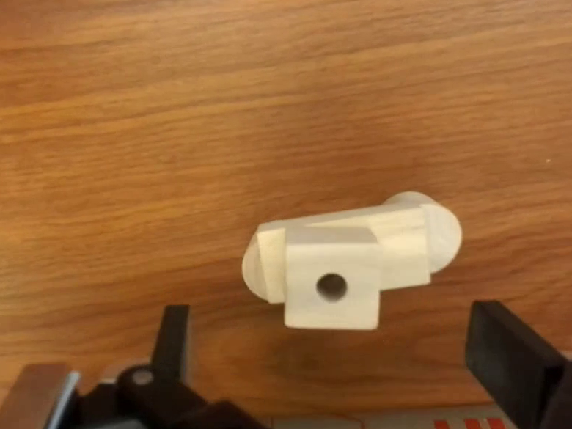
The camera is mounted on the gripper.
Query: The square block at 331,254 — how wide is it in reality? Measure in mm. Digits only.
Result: 34
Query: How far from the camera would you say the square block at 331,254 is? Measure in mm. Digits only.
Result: 194
